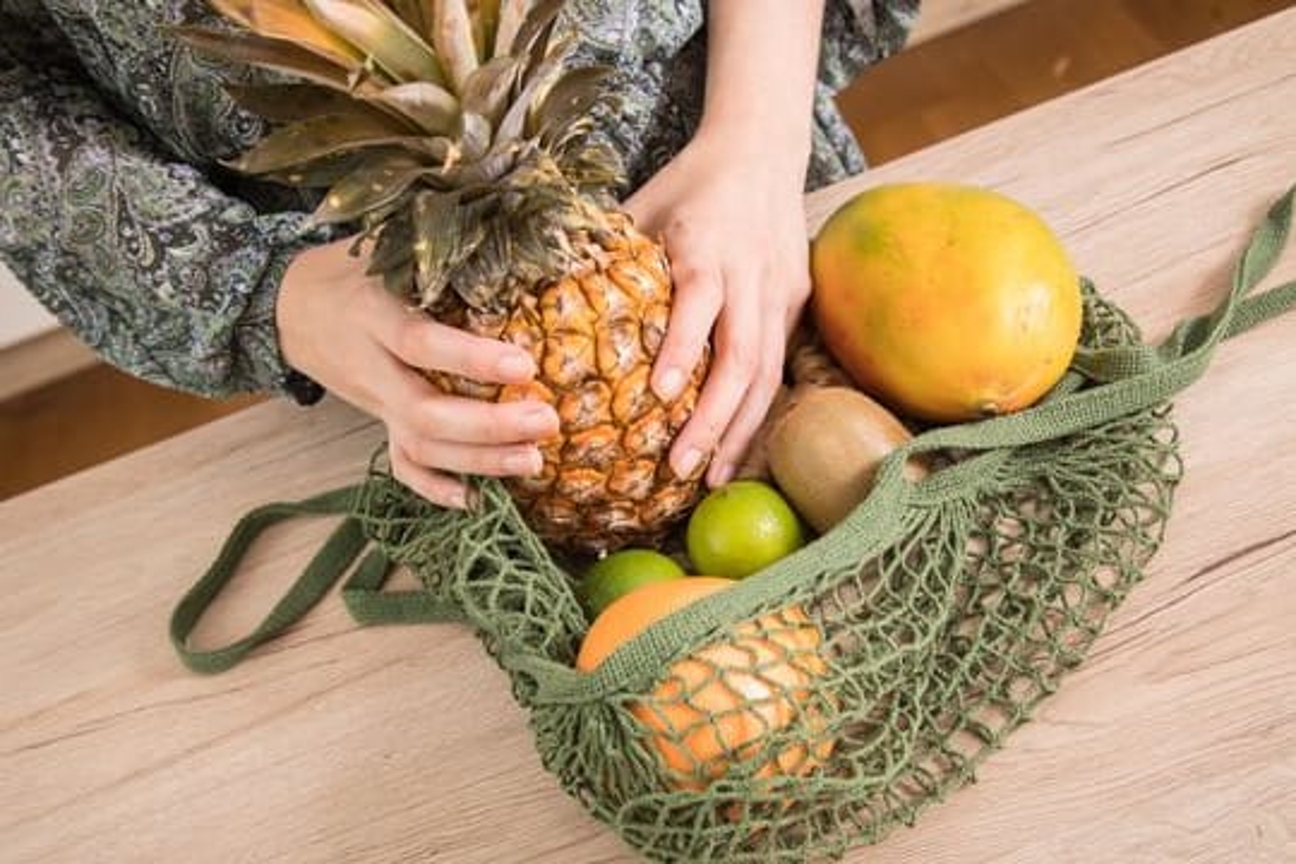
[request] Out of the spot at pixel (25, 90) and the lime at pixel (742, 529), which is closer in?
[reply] lime at pixel (742, 529)
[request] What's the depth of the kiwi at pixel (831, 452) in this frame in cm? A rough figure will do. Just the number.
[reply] 86
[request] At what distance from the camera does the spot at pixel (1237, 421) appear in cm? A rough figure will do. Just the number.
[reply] 90
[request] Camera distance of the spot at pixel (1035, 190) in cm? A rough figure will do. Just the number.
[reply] 103
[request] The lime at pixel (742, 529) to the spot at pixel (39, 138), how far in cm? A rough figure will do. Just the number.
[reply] 42
